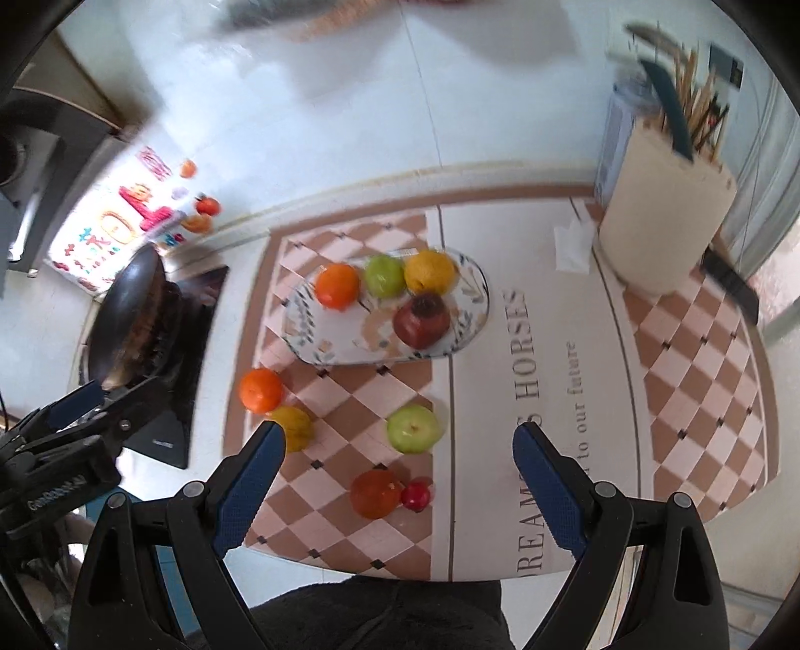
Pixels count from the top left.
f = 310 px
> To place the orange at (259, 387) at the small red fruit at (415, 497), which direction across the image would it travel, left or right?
right
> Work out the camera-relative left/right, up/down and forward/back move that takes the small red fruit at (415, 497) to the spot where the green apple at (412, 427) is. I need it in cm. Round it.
left by 0 / up by 8 / back by 0
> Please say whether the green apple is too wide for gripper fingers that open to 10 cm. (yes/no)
no
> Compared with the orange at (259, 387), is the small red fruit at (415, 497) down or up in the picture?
down
